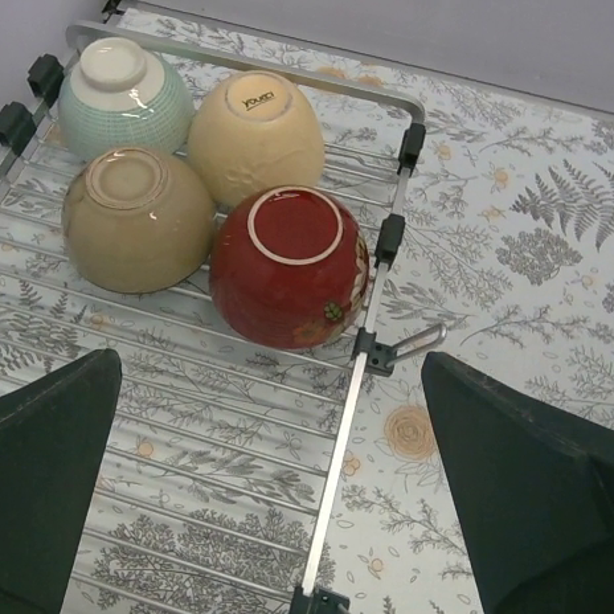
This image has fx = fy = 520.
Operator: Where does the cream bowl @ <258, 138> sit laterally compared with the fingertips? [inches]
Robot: Left by 0.5 inches
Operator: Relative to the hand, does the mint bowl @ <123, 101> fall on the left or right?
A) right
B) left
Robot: B
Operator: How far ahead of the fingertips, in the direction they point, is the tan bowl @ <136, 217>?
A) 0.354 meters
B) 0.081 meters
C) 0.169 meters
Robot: C
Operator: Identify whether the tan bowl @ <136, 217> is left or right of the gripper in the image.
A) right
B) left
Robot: B
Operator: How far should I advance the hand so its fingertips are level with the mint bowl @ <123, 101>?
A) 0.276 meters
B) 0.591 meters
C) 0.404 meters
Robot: A
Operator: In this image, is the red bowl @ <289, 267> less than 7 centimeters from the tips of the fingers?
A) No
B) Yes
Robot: A
